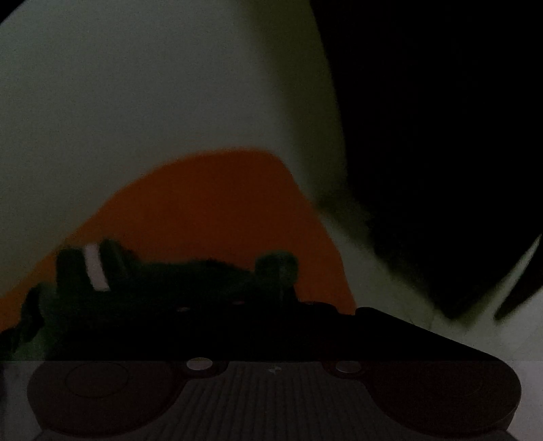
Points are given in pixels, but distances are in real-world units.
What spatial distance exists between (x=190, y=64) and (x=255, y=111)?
0.180 m

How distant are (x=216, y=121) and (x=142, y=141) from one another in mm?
167

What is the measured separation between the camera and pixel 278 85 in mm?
481

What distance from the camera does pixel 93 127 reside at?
38.4 centimetres

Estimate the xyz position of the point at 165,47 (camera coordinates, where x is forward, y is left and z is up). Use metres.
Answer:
(0.342, 0.208, 0.351)

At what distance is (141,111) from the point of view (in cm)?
41.2

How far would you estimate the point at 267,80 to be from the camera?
1.524ft

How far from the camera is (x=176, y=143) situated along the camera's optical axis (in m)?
0.491

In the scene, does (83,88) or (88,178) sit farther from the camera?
(88,178)

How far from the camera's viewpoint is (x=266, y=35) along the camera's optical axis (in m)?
0.390

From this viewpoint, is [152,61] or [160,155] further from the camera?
[160,155]

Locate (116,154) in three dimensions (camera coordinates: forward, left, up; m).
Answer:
(0.447, 0.348, 0.173)

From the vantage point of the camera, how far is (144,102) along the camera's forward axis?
0.403m

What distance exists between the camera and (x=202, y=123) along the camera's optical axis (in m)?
0.484

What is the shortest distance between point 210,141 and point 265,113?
136 mm

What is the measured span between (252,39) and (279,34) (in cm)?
5.8

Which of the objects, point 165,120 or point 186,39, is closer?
point 186,39
